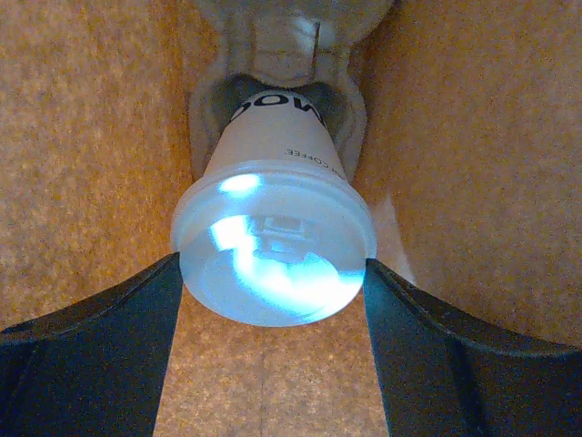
the coffee at (272, 237) distance from viewpoint (meters): 0.13
less depth (the pulp carrier at (350, 100) vs the point at (33, 333)): point at (33, 333)
the point at (202, 207)-the point at (399, 341) closer to camera: point at (399, 341)
dist the coffee at (272, 237) to the pulp carrier at (350, 100) (meters): 0.14
